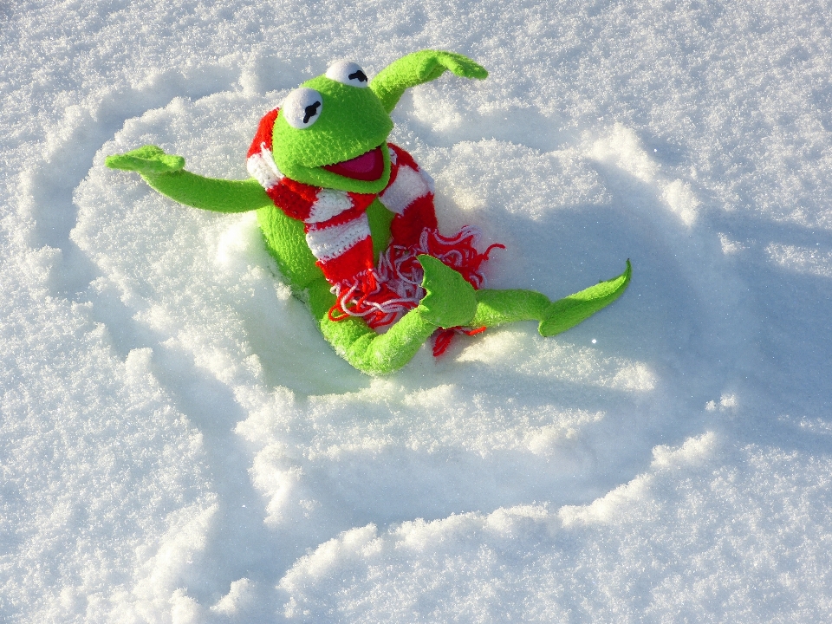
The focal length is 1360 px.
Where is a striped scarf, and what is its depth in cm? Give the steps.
Position in the image: (355, 242)
Opposite edges: (248, 159), (478, 287)
Span in the image = √((478 - 248)² + (287 - 159)²) = 263 px
True span ≈ 22.0 cm
Depth = focal length × true span / span in the image = 1360 × 22.0 / 263 = 113.8 cm
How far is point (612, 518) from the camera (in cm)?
107.2
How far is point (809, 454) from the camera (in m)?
1.099
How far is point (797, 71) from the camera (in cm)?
131.3
